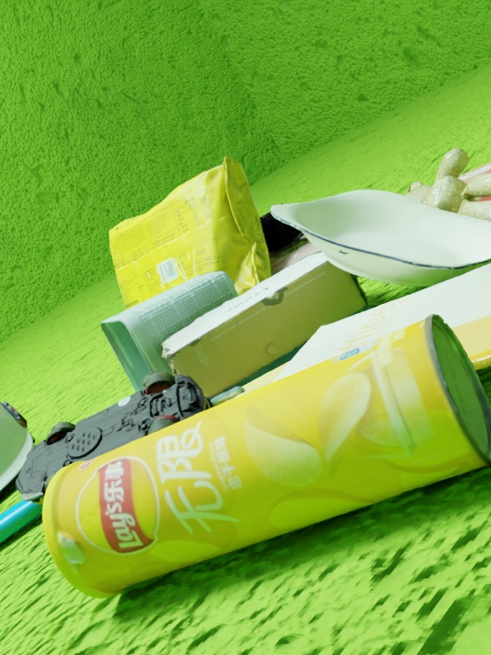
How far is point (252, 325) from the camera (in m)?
0.662
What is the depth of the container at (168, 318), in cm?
77.7
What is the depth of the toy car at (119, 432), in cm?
61.5
